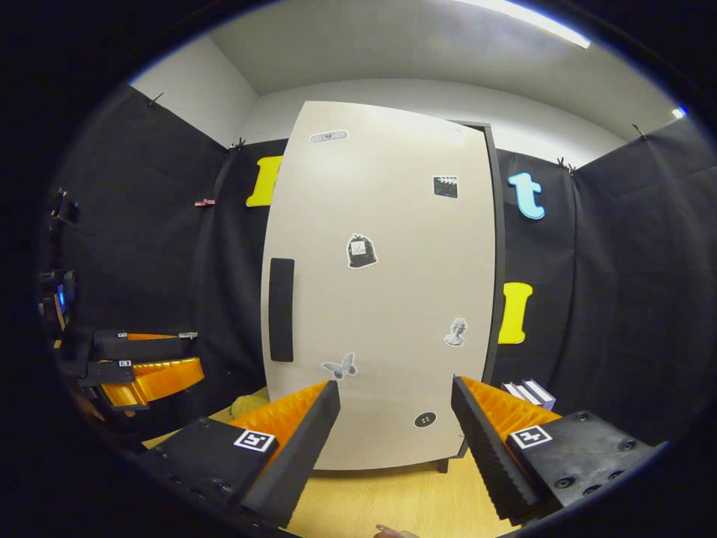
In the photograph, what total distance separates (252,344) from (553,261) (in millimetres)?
1416

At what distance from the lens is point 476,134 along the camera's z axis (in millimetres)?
384

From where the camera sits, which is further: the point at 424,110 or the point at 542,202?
the point at 424,110

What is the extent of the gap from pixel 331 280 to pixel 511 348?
3.074ft

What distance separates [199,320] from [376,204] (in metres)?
1.012

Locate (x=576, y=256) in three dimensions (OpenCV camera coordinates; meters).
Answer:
(1.052, -0.080, 0.805)

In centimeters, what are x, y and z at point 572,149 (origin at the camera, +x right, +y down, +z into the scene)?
(136.4, -93.7, 90.1)

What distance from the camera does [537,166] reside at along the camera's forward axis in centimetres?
90.5

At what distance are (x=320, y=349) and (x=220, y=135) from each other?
1683 mm

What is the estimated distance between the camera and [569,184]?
84.1 centimetres

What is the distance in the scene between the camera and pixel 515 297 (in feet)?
2.824

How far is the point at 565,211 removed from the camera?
84.0 cm

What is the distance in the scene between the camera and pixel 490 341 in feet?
1.166

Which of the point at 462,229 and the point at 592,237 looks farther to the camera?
the point at 592,237

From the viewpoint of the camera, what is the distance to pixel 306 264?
0.355 metres

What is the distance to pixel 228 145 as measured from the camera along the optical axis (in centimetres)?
124.6

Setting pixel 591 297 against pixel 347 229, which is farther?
pixel 591 297
